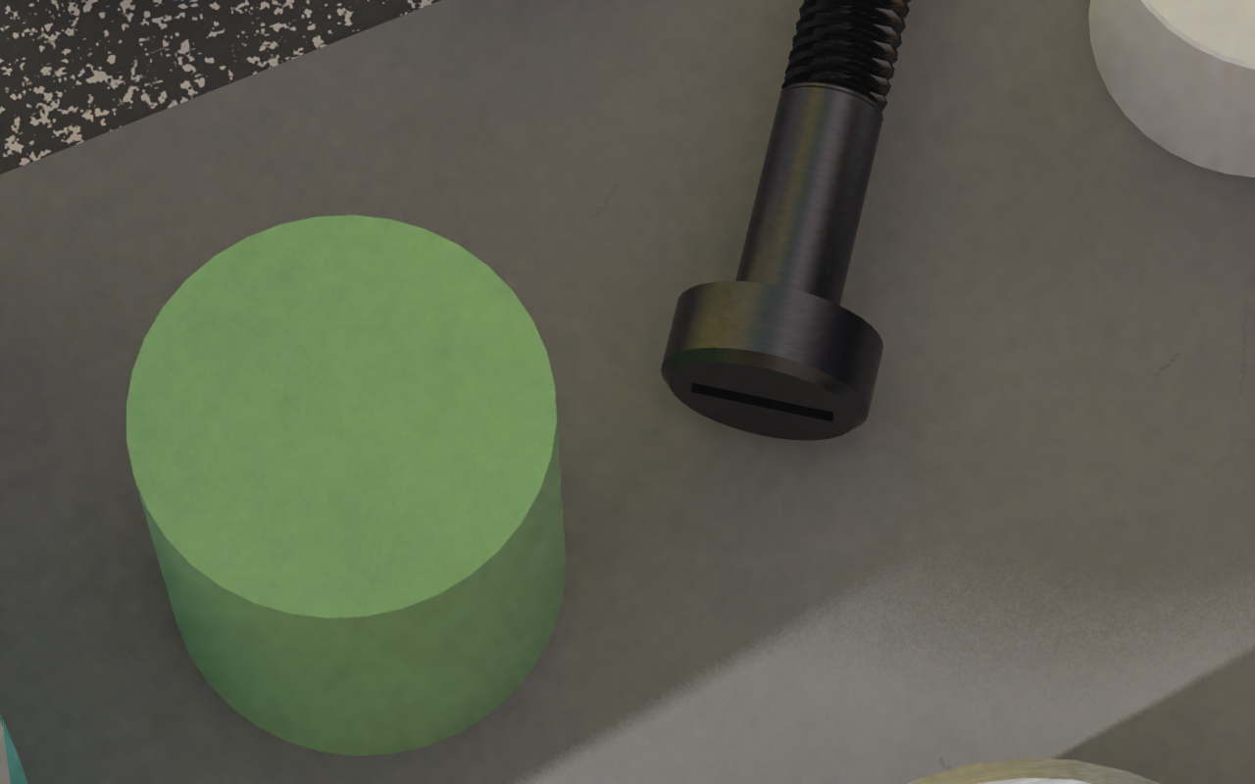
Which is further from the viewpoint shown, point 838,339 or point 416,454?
point 838,339

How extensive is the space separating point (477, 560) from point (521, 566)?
0.02 meters

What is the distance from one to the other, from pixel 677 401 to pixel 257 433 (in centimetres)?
8.8

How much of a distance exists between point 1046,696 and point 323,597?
117 mm

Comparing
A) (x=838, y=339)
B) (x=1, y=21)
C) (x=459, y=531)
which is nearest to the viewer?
(x=459, y=531)

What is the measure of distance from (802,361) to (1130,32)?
7.1cm

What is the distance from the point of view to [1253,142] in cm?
74.3

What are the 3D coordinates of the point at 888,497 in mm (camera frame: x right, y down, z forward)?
(38, 15, 738)

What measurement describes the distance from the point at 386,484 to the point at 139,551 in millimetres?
75

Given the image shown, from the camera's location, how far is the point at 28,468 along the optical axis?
740mm

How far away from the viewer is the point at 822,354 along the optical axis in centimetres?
71.5

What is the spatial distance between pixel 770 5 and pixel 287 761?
0.451 ft

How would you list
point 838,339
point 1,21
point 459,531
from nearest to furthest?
point 459,531, point 838,339, point 1,21

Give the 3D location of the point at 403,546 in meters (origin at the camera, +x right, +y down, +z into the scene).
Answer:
(-0.029, 0.020, 0.670)

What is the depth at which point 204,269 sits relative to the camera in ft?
2.24

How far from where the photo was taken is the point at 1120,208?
0.75 metres

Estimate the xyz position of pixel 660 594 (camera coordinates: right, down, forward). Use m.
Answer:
(0.005, 0.029, 0.733)

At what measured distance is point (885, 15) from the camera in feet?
2.44

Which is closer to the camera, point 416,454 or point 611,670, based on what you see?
point 416,454

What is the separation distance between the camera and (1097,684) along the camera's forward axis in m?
0.73

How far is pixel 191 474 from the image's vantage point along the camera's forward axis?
0.67m

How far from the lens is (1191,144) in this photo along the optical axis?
750 mm
